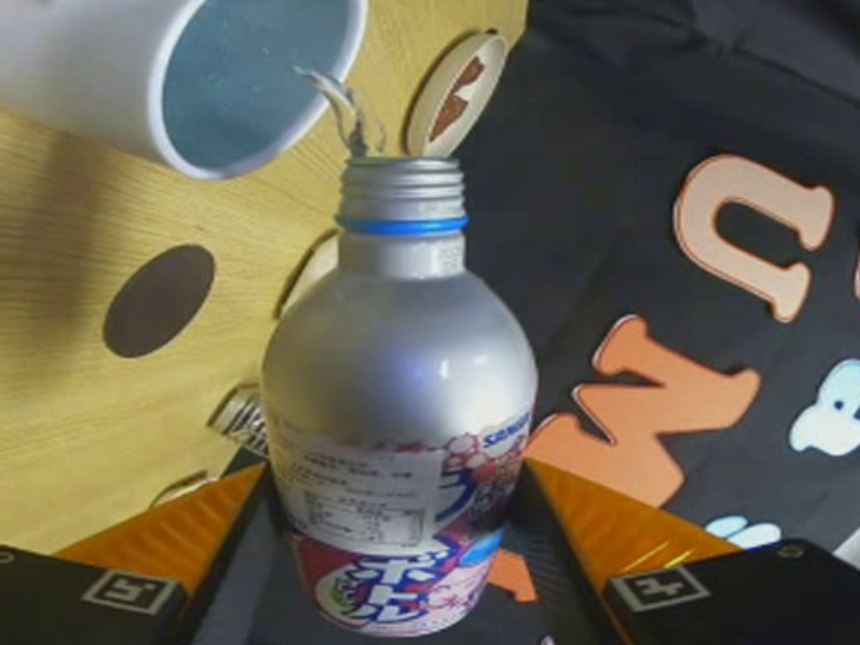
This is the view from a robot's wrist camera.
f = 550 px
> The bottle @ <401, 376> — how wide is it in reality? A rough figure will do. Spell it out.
six centimetres
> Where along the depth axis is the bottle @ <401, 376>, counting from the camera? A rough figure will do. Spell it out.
eleven centimetres
